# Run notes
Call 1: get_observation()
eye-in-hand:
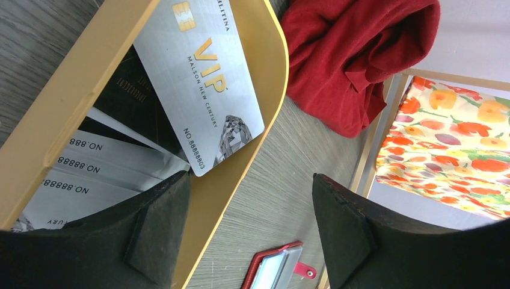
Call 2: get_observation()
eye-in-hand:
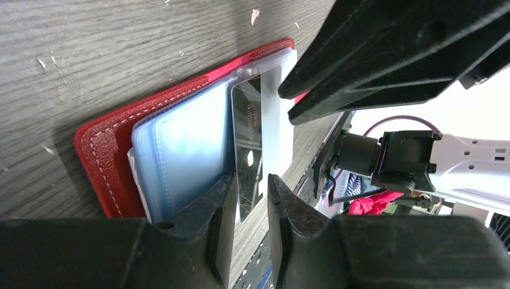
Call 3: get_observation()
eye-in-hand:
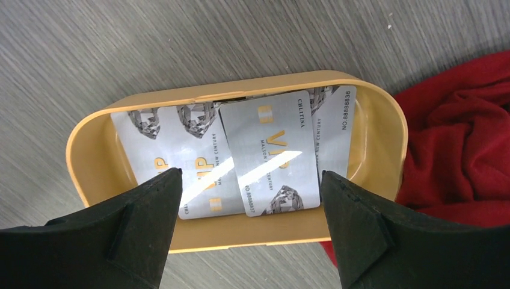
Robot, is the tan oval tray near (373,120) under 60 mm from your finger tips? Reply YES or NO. NO
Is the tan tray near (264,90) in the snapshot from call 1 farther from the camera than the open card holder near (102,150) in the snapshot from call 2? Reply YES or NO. YES
